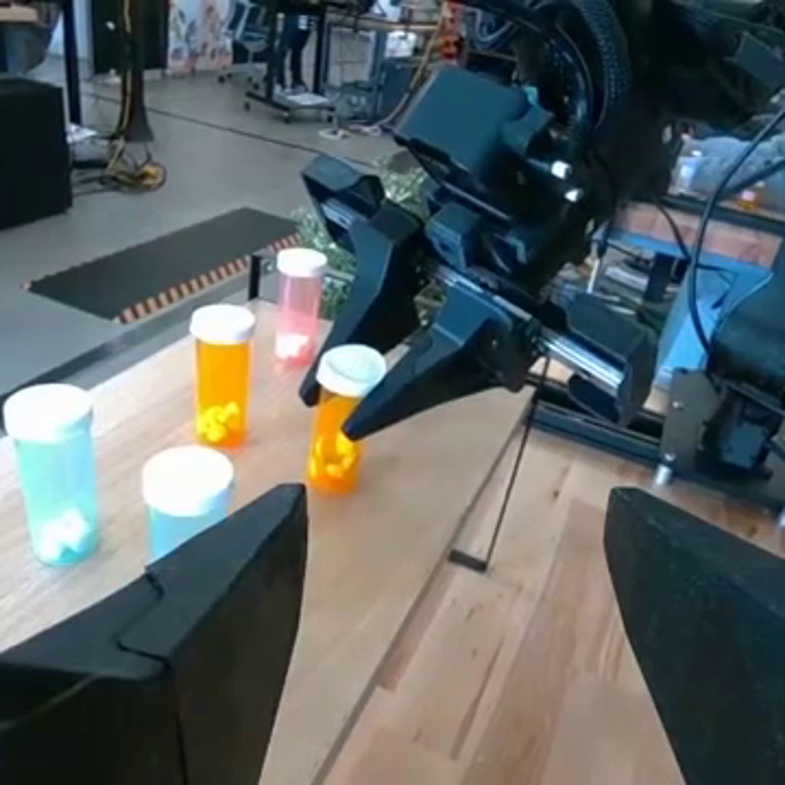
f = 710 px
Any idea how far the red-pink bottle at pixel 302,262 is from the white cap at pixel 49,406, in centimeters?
Close to 17.9cm.
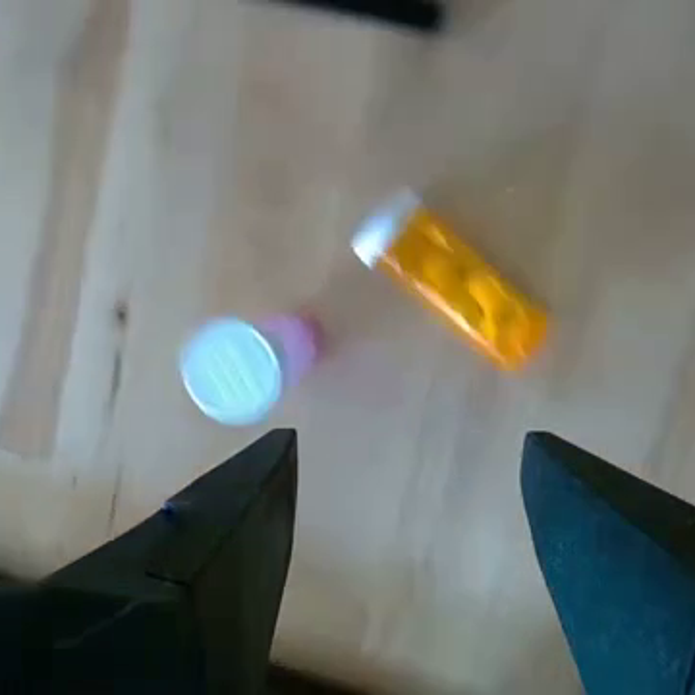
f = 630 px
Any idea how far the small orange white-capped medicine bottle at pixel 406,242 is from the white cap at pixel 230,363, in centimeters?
Close to 7.1cm.
